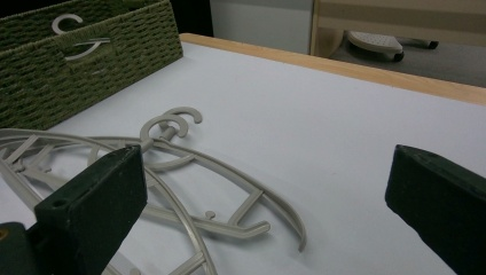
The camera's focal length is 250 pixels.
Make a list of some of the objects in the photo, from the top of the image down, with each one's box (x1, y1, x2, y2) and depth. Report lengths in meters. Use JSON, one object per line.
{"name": "green woven basket", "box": [0, 0, 182, 129], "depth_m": 0.381}
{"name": "office chair base", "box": [347, 31, 405, 62], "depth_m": 1.701}

